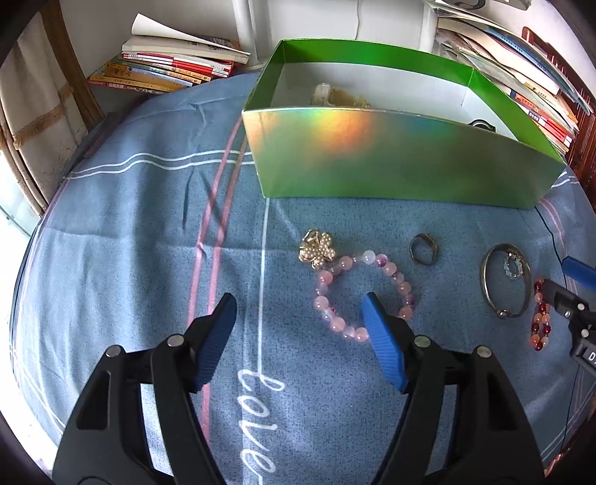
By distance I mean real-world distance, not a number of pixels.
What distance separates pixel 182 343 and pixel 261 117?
0.356 feet

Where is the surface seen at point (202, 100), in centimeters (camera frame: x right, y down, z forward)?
(-13.7, -19.7, 26.8)

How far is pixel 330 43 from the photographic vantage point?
7.88 inches

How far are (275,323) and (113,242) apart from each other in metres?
0.165

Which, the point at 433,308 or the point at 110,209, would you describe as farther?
the point at 110,209

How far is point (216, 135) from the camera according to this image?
0.704 feet

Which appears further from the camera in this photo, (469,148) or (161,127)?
(161,127)

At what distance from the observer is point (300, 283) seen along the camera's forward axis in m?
0.133

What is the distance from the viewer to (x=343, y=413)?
9.3cm

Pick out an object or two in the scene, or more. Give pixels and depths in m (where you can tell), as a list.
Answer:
- metal bangle (484,276)
- green box (391,160): 0.125 m
- gold flower charm (317,250): 0.129 m
- small sparkly ring (514,265)
- dark ring (423,249)
- red-orange bead bracelet (540,317)

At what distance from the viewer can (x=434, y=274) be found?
0.129 meters

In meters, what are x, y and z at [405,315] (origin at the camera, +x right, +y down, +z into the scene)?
(0.061, 0.044, 0.114)

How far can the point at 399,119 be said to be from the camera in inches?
3.88

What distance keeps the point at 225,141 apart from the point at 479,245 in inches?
9.62

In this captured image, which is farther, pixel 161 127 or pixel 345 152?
pixel 161 127

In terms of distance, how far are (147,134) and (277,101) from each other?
0.621ft

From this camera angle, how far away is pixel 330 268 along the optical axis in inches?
5.31

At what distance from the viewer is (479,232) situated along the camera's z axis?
14.0 cm
